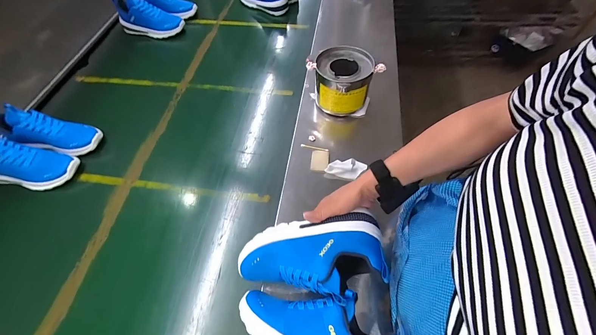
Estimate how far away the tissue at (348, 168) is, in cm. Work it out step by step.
Edge pixels: (327, 165), (366, 169)
True size ~ 8.8 cm
Size in pixels = sqrt((366 - 327)**2 + (169 - 165)**2) = 39 px
Focal length ~ 270 px
Distance = focal length * true size / size in pixels = 270 * 8.8 / 39 = 60.9 cm
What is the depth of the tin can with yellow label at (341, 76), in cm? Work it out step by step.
Edge pixels: (344, 45), (344, 116)
True size ~ 18.3 cm
Size in pixels = 116 - 45 = 71 px
Distance = focal length * true size / size in pixels = 270 * 18.3 / 71 = 69.6 cm
